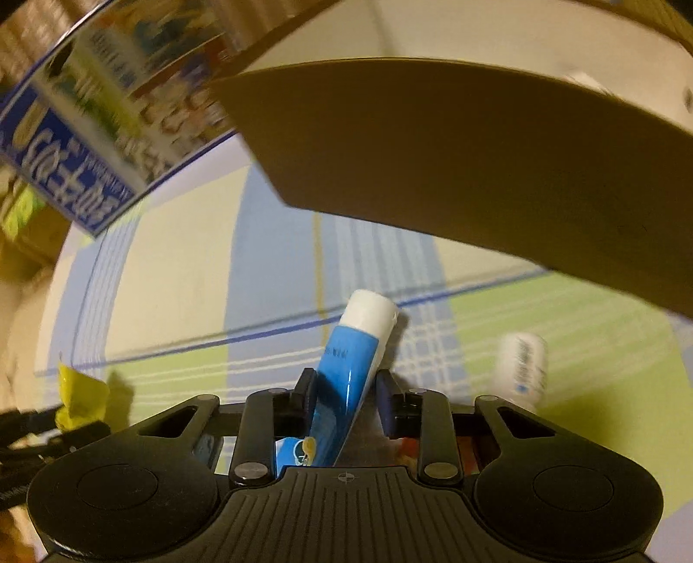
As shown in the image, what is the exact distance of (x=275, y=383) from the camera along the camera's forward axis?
7.17 inches

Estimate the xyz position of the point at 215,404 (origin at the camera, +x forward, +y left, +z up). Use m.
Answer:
(0.083, 0.037, -0.030)

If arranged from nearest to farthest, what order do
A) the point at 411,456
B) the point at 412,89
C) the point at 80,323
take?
the point at 412,89 → the point at 411,456 → the point at 80,323

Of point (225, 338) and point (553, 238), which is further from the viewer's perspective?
point (225, 338)

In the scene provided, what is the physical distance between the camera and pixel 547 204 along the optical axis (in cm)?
12.4

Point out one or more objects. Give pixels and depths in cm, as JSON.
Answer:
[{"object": "blurred white bottle", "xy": [519, 368], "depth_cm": 12.7}, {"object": "blue tube", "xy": [351, 368], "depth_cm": 12.8}]

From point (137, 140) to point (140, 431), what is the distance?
0.326 meters

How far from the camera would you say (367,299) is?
0.138m

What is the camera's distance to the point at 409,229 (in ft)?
0.659

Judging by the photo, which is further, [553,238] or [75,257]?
[75,257]

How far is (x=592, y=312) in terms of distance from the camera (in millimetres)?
147

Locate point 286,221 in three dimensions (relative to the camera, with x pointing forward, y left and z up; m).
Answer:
(0.232, 0.044, 0.057)

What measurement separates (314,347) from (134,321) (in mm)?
173

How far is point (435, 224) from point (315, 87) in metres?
0.103

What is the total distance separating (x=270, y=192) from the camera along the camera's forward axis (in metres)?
0.251

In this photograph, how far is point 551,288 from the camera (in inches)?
6.33

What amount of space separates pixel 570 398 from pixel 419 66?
168 millimetres

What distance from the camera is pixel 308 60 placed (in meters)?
0.197
